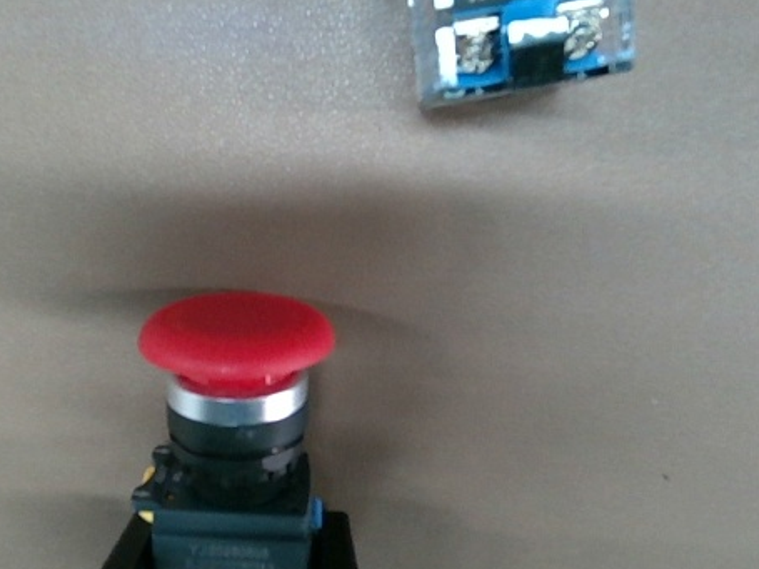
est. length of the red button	3.7 cm.
